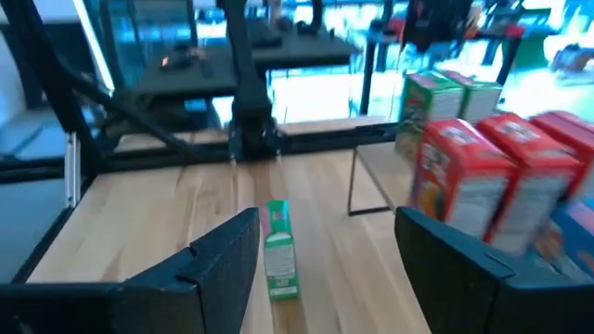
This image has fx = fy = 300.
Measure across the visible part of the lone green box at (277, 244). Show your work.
Real span: about 13.7 cm
Edge pixels: (272, 201), (284, 298)
Span in the image = sqrt((284 - 272)^2 + (298 - 201)^2) = 98 px
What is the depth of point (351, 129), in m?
0.818
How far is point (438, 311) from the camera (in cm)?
7.8
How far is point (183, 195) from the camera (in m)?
0.619
